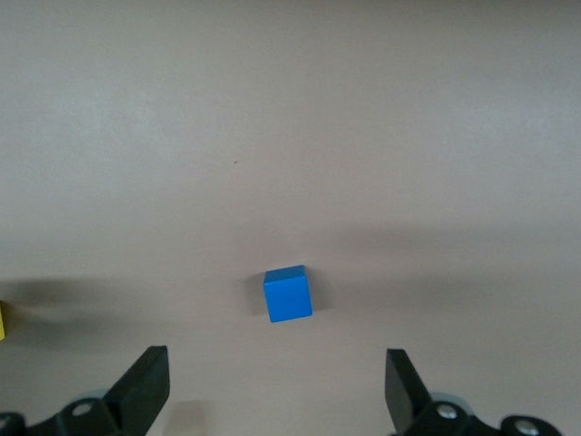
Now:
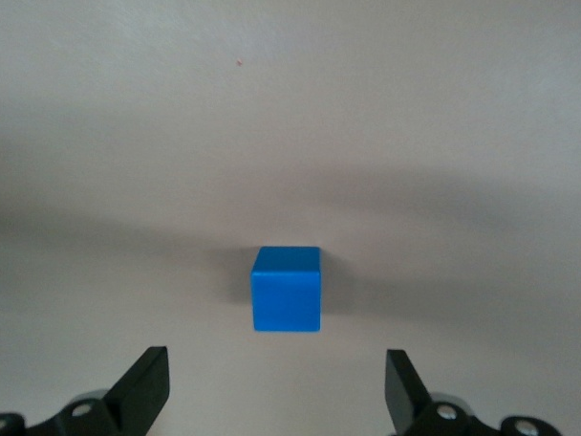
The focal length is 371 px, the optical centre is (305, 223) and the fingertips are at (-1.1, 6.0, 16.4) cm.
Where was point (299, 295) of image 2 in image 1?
[295, 292]
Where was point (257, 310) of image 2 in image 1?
[270, 307]
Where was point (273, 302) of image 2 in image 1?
[279, 300]
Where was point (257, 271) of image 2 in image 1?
[267, 282]
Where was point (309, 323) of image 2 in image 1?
[304, 311]
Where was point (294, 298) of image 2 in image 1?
[292, 295]
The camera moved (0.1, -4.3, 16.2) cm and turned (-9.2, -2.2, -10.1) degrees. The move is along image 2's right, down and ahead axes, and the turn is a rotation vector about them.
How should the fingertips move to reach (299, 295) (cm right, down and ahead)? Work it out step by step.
Match in image 1: (295, 292)
Lens distortion: small
Without the rotation = (295, 292) rotated by (9.2, 2.2, 10.1) degrees = (303, 230)
Disparity in y = 230 - 295 = -65 px
Pixels from centre = 230 - 223 = 7 px
Depth = (focal length * move down - pixels from centre * move ahead) / disparity = (371 * (-4.3) - 7 * 16.2) / (-65) = (-1595.3 - 113.4) / (-65) = -1708.7 / (-65) = 26.3 cm
Right of the camera = (x - centre x) * depth / focal length = (299 - 305) * 26.3 / 371 = -0.4 cm
Down from the camera = (y - centre y) * depth / focal length = (295 - 223) * 26.3 / 371 = 5.1 cm
From the fingertips = (right, down, depth) - fingertips = (-0.4, 5.1, 26.3) - (-1.1, 6.0, 16.4) = (0.7, -0.9, 9.9) cm
Between the fingers? no
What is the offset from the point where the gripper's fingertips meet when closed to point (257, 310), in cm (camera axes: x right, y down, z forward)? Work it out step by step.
Match in image 1: (270, 307)
Lens distortion: small
Without the rotation = (270, 307) rotated by (9.2, 2.2, 10.1) degrees = (276, 240)
Disparity in y = 240 - 310 = -70 px
Pixels from centre = 240 - 223 = 17 px
Depth = (focal length * move down - pixels from centre * move ahead) / disparity = (371 * (-4.3) - 17 * 16.2) / (-70) = (-1595.3 - 275.4) / (-70) = -1870.7 / (-70) = 26.7 cm
Right of the camera = (x - centre x) * depth / focal length = (257 - 305) * 26.7 / 371 = -3.5 cm
Down from the camera = (y - centre y) * depth / focal length = (310 - 223) * 26.7 / 371 = 6.3 cm
From the fingertips = (right, down, depth) - fingertips = (-3.5, 6.3, 26.7) - (-1.1, 6.0, 16.4) = (-2.4, 0.3, 10.3) cm
Between the fingers? no
